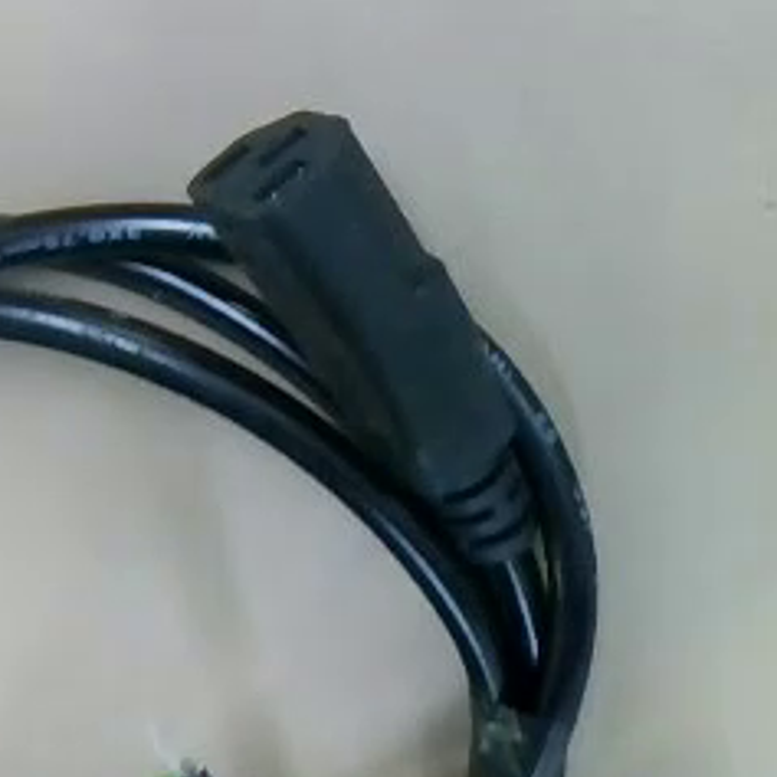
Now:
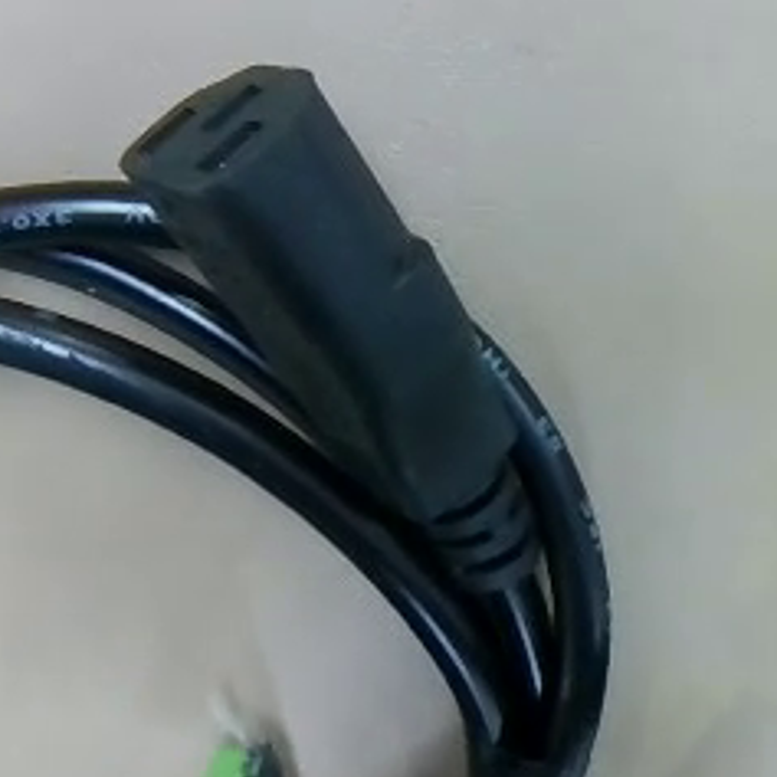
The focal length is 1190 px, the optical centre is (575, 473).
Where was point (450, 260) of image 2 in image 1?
[461, 275]
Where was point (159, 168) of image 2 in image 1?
[219, 195]
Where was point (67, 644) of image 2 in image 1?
[120, 606]
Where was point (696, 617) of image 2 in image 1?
[677, 594]
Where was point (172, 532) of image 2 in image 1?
[217, 508]
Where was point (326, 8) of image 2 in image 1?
[360, 56]
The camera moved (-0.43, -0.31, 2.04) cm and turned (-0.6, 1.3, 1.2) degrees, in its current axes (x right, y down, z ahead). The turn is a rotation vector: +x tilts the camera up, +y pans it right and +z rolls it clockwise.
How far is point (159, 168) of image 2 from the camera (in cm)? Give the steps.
In image 1: (219, 195)
Lens distortion: too large to triangulate
Depth ≈ 9.3 cm
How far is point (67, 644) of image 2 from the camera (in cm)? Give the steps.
In image 1: (120, 606)
Lens distortion: too large to triangulate
Depth ≈ 14.6 cm
